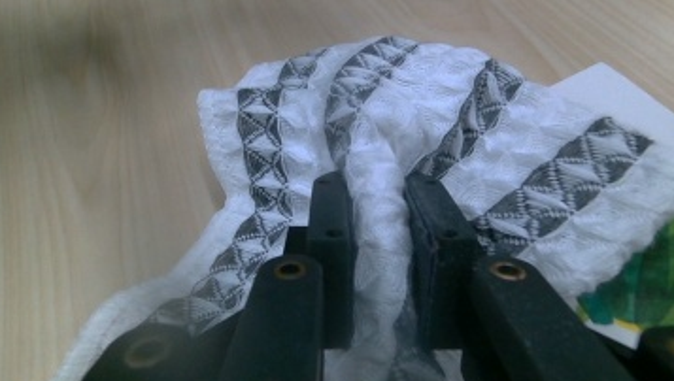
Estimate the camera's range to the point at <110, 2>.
235 mm.
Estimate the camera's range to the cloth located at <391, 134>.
92 mm.
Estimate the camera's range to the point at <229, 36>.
204 mm.
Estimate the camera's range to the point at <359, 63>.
107 mm.
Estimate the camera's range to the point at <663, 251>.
87 mm.
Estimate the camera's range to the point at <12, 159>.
176 mm.
